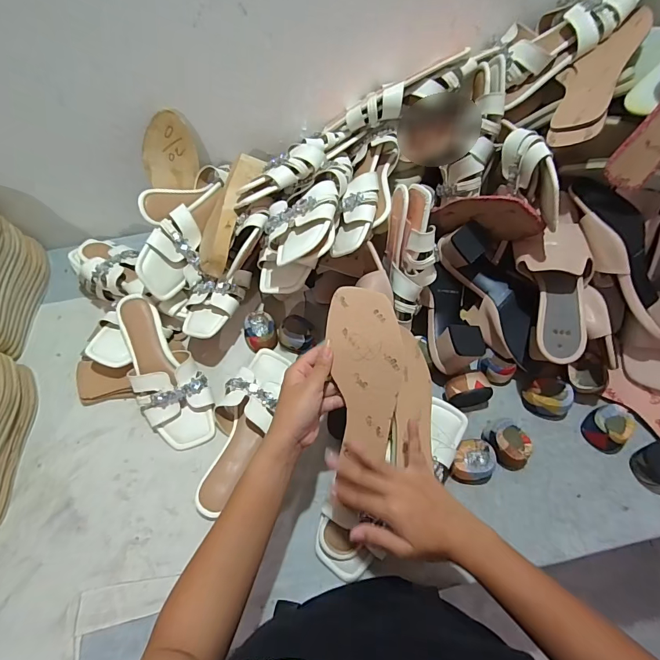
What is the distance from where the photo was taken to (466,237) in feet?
1.769

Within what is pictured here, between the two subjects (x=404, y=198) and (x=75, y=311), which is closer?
(x=404, y=198)

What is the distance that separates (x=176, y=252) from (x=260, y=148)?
243mm

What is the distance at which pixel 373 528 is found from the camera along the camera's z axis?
360 millimetres

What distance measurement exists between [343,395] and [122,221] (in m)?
0.607

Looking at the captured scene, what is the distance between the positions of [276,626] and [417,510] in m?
0.166

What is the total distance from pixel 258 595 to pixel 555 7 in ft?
2.891

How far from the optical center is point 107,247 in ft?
2.144

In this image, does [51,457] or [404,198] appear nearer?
[404,198]

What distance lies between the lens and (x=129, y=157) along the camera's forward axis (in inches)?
25.22

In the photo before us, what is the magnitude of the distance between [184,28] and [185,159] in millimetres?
170

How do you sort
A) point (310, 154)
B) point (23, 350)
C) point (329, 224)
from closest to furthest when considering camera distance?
1. point (329, 224)
2. point (310, 154)
3. point (23, 350)

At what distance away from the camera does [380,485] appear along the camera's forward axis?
1.265 ft

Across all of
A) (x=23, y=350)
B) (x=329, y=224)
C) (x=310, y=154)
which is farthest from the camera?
(x=23, y=350)

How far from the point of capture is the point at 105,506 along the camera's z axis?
0.519 m

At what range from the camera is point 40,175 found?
0.656 meters

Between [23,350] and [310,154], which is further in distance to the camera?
[23,350]

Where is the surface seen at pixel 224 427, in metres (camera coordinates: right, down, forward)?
(-0.154, 0.142, 0.562)

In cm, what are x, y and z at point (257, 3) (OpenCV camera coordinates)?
(-9.2, -41.7, 49.6)

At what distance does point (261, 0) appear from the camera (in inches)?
19.49

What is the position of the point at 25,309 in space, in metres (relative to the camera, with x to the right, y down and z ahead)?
(-0.513, -0.035, 0.654)

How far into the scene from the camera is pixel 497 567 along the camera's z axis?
342 mm

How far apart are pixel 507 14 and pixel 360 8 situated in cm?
22.0
